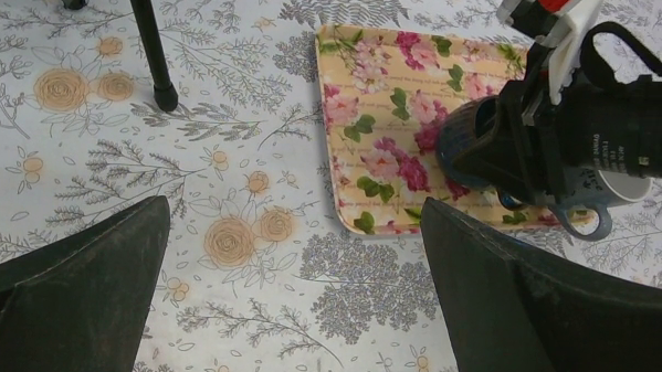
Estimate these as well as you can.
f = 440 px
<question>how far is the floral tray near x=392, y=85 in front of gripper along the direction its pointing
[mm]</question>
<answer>259 millimetres in the pointing direction.</answer>
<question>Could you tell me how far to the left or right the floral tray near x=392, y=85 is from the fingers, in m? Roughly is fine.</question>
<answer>It's 0.10 metres right.</answer>
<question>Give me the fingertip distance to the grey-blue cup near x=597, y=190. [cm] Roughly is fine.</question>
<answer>Distance is 34 centimetres.</answer>
